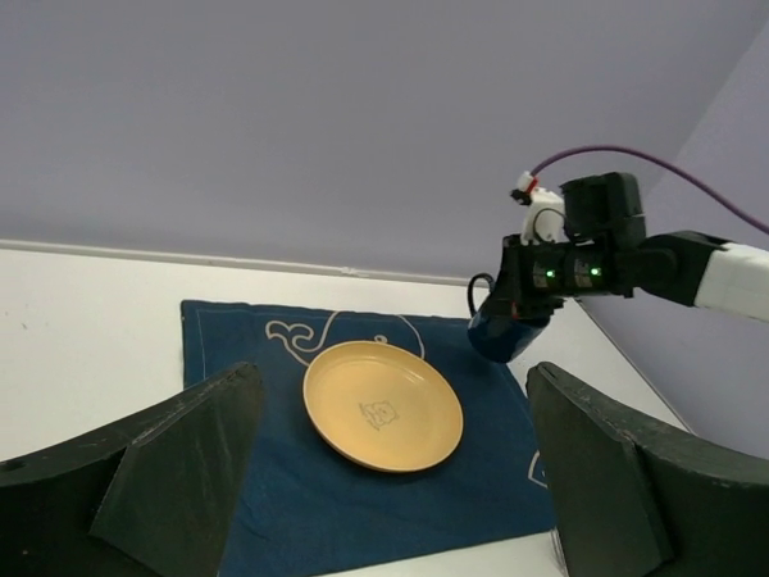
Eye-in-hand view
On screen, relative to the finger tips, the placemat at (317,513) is lower.
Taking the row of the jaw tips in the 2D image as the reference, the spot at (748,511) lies below it.
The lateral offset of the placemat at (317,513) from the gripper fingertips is 8.7cm left.
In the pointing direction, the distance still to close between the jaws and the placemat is 7.4cm.
